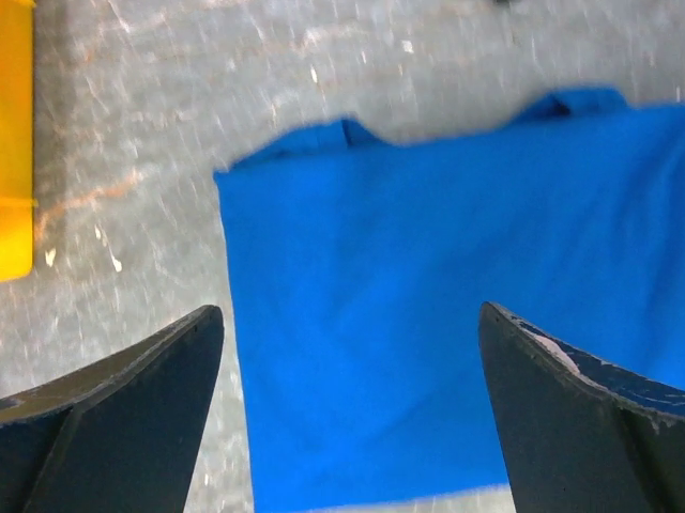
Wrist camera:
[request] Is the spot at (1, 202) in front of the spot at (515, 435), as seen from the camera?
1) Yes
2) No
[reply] 2
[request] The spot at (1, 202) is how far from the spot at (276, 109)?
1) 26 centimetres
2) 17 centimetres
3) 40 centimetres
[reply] 2
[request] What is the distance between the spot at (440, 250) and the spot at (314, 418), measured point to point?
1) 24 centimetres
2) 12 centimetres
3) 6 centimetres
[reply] 2
